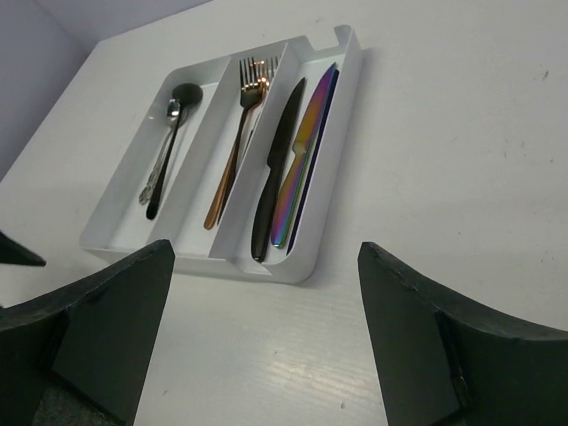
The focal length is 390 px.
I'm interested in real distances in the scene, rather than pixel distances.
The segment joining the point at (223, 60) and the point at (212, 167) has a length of 14.6 cm.
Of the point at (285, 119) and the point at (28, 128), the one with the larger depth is the point at (28, 128).
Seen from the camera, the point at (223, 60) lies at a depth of 47.1 cm.
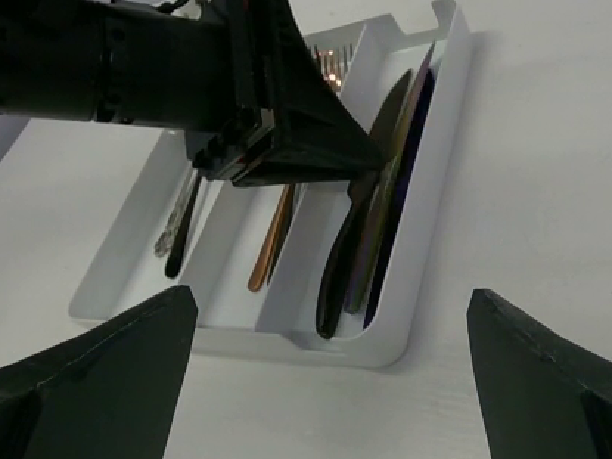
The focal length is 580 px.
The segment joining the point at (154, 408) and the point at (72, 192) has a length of 54.9 cm.
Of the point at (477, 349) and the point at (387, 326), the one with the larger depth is the point at (387, 326).
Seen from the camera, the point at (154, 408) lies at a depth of 12.6 cm.
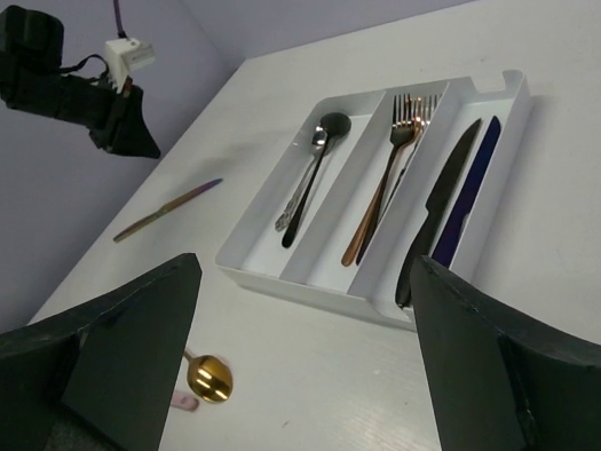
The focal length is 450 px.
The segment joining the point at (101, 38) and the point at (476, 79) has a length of 66.5 cm.
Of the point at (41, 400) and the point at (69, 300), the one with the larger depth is the point at (69, 300).
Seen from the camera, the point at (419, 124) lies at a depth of 48.0 cm.
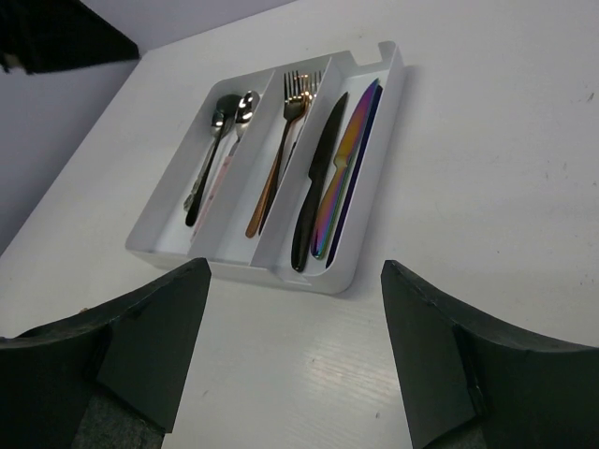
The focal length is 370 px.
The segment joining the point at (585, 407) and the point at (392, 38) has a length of 45.9 cm.
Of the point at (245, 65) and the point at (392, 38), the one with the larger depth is the point at (245, 65).
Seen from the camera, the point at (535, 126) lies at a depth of 28.7 cm.
